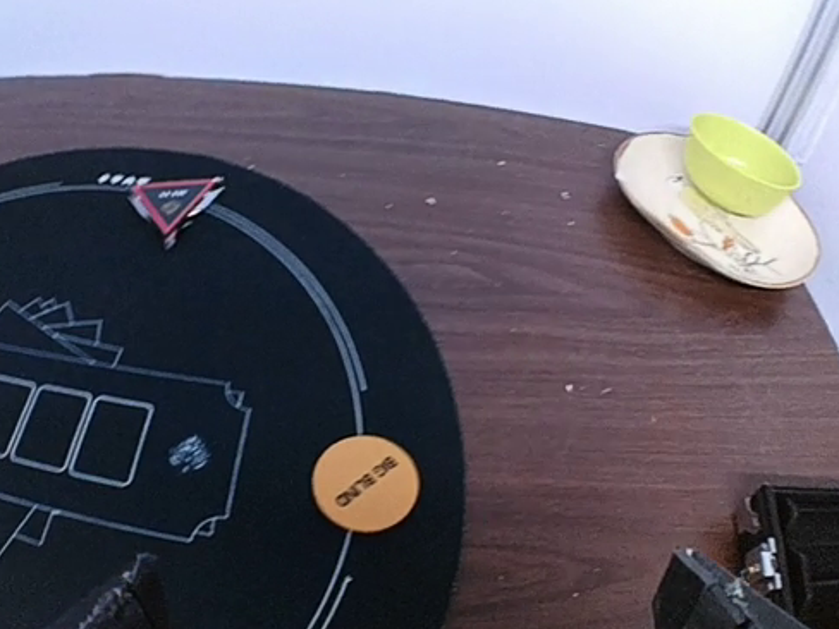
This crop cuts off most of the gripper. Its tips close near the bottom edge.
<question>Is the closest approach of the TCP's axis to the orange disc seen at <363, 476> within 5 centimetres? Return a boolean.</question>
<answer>false</answer>
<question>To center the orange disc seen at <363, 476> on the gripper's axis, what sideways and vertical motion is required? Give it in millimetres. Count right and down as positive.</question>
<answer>-23, 97</answer>
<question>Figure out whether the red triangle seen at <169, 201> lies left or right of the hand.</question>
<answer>left</answer>
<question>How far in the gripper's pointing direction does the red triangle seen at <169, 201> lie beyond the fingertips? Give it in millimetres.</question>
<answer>293</answer>
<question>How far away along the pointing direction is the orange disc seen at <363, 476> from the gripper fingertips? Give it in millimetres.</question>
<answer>141</answer>
